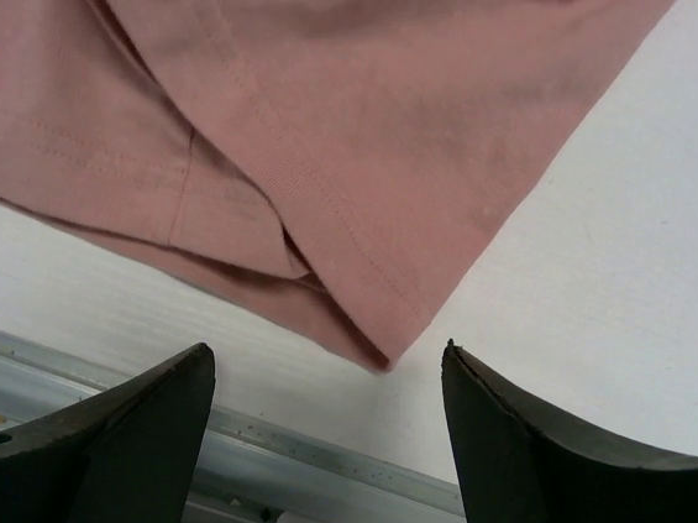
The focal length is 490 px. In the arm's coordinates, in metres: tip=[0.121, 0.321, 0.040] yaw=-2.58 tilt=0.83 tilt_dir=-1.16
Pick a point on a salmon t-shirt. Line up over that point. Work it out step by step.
Salmon t-shirt: at (314, 160)
Spot straight below the gripper: (319, 343)
Error right in the image ≈ -0.003 m
Error up in the image ≈ 0.062 m
Image right, in the arm's axes = (cos(yaw), sin(yaw)) = (cos(-2.58), sin(-2.58)) = (-0.846, -0.533)
Image up, in the arm's axes = (-sin(yaw), cos(yaw)) = (0.533, -0.846)
Move = error right × image right + error up × image up = -0.003 × (-0.846, -0.533) + 0.062 × (0.533, -0.846) = (0.036, -0.051) m
Goal = tip + move = (0.121, 0.321) + (0.036, -0.051) = (0.157, 0.270) m
Distance to move = √(0.036² + (-0.051)²) = 0.062 m
Already lined up (within 0.02 m)? 0.062 ≥ 0.02, so no
